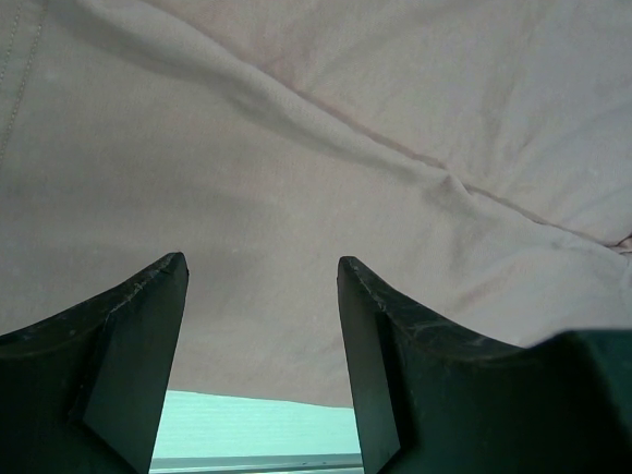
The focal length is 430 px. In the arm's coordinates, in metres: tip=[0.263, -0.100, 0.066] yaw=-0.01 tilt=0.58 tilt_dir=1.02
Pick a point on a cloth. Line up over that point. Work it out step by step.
Cloth: pixel (267, 114)
Spot straight below the gripper: (227, 212)
Gap right in the picture ≈ 0.018 m
Gap up in the picture ≈ 0.044 m
Picture right, in the arm's axes = (cos(yaw), sin(yaw)) = (cos(-0.01), sin(-0.01)) = (1.000, -0.010)
Picture up, in the arm's axes = (-sin(yaw), cos(yaw)) = (0.010, 1.000)
Move = gap right · picture right + gap up · picture up = 0.018 · (1.000, -0.010) + 0.044 · (0.010, 1.000) = (0.018, 0.044) m
Goal = tip + move = (0.263, -0.100) + (0.018, 0.044) = (0.281, -0.056) m
Length of the move = √(0.018² + 0.044²) = 0.048 m
Lined up before moving (within 0.02 m)? 0.048 ≥ 0.02, so no
